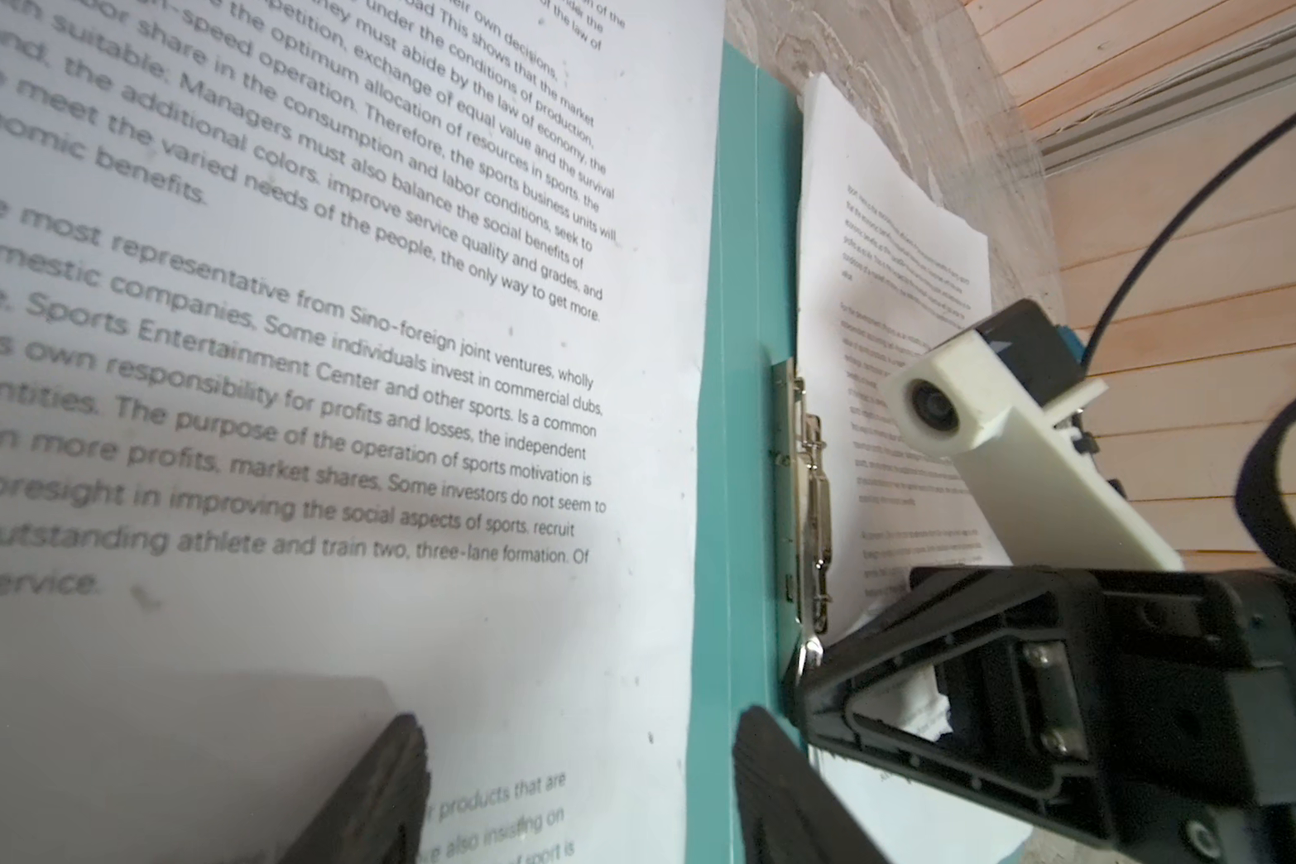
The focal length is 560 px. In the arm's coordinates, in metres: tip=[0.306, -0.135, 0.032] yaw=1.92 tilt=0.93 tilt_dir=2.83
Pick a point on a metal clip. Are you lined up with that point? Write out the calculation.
Metal clip: pixel (801, 479)
Where the gripper would land if lowered vertically: (507, 718)
Error right in the picture ≈ 0.108 m
Error up in the picture ≈ 0.051 m
Picture right, in the arm's axes = (cos(yaw), sin(yaw)) = (cos(1.92), sin(1.92)) = (-0.342, 0.940)
Picture up, in the arm's axes = (-sin(yaw), cos(yaw)) = (-0.940, -0.342)
Move = error right × picture right + error up × picture up = 0.108 × (-0.342, 0.940) + 0.051 × (-0.940, -0.342) = (-0.085, 0.084) m
New position = tip + move = (0.306, -0.135) + (-0.085, 0.084) = (0.221, -0.051) m
Distance to move = √((-0.085)² + 0.084²) = 0.120 m
Lined up (within 0.02 m)? 0.120 ≥ 0.02, so no
